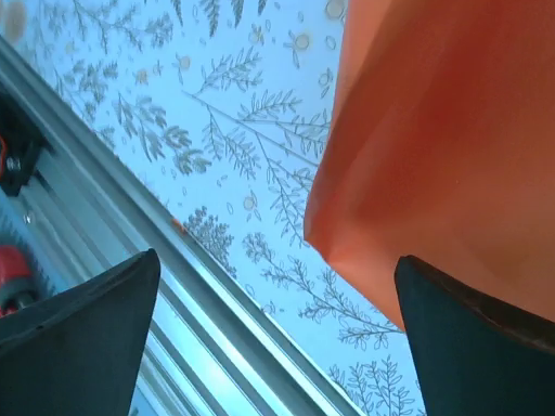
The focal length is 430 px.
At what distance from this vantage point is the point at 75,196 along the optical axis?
0.352 m

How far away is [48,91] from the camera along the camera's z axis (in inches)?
14.66

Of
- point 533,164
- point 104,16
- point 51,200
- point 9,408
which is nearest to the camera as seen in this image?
point 9,408

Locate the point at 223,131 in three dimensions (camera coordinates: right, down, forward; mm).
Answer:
(-34, -48, 267)

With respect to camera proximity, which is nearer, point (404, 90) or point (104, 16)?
point (404, 90)

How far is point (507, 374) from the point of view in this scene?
76mm

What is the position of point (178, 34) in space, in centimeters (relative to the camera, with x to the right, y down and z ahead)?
(-6.7, -11.7, 28.7)

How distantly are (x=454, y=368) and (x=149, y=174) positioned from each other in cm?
25.1

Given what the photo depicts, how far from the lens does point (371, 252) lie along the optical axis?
212 mm

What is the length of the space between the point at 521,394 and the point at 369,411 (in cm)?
16.3

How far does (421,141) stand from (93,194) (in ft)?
0.841

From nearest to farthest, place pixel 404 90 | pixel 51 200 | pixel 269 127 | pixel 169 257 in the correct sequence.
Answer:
1. pixel 404 90
2. pixel 269 127
3. pixel 169 257
4. pixel 51 200

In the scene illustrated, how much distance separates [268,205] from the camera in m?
0.249

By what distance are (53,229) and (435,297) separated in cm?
34.6

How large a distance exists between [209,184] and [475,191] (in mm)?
156

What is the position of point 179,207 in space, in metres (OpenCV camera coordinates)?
(-0.066, 0.000, 0.288)

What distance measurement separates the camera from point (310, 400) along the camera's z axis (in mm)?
240

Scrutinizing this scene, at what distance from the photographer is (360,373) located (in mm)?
220

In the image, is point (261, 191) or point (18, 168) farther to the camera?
point (18, 168)

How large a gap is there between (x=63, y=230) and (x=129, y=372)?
10.88 inches

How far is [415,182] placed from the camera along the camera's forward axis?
20.1cm

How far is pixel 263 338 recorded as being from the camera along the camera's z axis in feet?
0.837

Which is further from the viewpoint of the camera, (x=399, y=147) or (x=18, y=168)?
(x=18, y=168)
